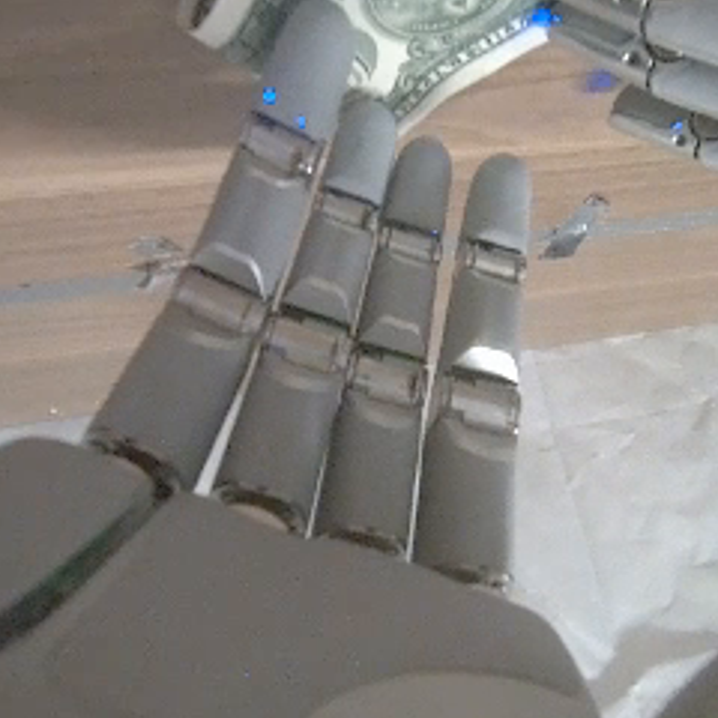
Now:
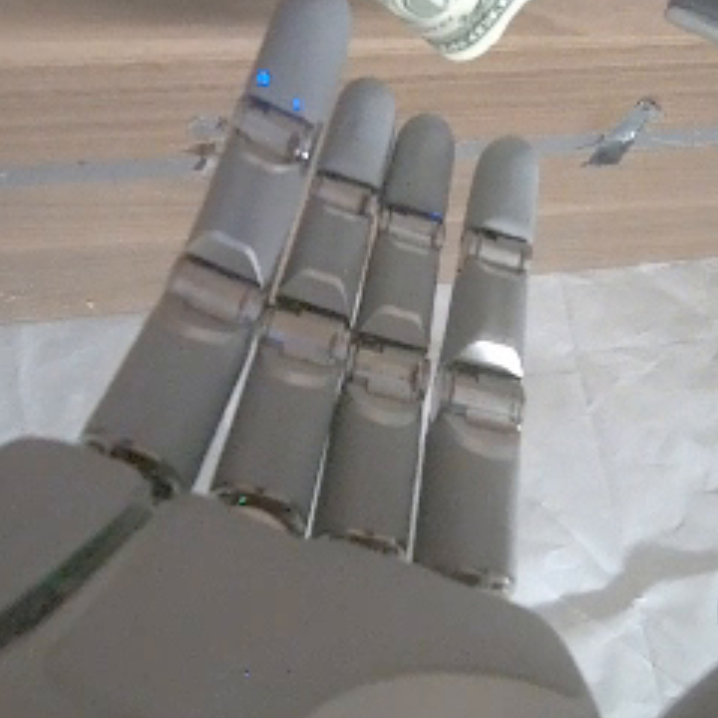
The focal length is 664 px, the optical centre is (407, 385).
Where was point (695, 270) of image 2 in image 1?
[668, 340]
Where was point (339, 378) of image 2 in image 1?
moved
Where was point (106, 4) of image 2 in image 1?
[28, 146]
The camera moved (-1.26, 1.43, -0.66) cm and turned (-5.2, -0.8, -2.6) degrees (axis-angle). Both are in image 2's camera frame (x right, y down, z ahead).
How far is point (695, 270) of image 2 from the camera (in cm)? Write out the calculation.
Match in image 1: (668, 340)
Lens distortion: small, but non-square pixels can throw off triangulation
Depth ≈ 57.7 cm
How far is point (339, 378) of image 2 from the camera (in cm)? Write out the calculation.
Match in image 1: it moved, so can't triangulate
Depth ≈ 10.7 cm
